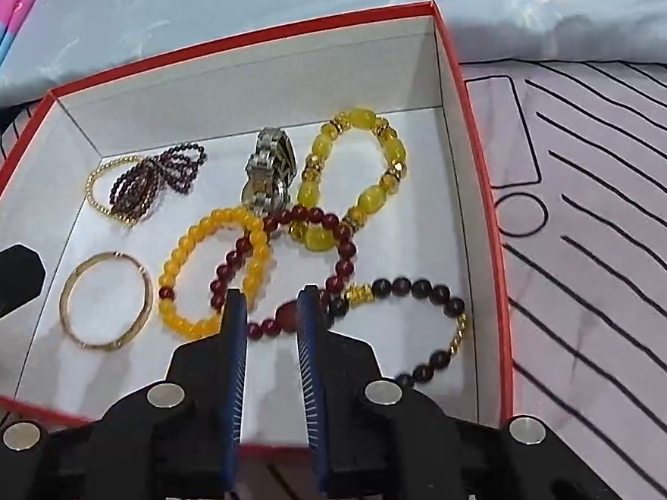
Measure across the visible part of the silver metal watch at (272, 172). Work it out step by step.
Physical size ≈ 2.6 cm
Endpoints: (245, 166), (295, 178)
Size in pixels = √((295 − 245)² + (178 − 166)²) = 51 px
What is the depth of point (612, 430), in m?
0.116
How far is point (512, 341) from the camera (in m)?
0.154
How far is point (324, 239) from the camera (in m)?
0.204
